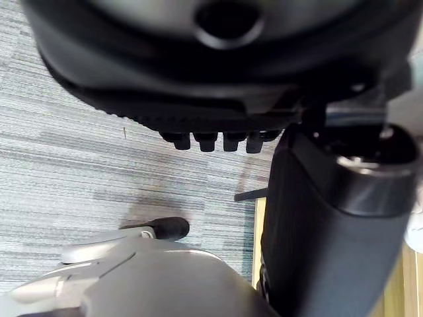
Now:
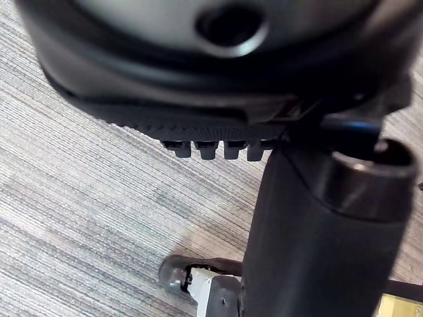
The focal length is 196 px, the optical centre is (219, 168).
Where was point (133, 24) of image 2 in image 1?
moved
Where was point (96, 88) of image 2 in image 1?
on the gripper
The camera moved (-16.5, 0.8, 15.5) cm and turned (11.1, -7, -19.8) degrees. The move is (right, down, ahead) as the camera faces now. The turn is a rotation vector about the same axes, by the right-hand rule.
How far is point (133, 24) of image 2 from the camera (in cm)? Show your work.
Match in image 1: it moved, so can't triangulate
Depth ≈ 3.9 cm
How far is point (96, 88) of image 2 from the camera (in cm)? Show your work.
Match in image 1: it moves with the camera, so can't triangulate
Depth ≈ 4.9 cm
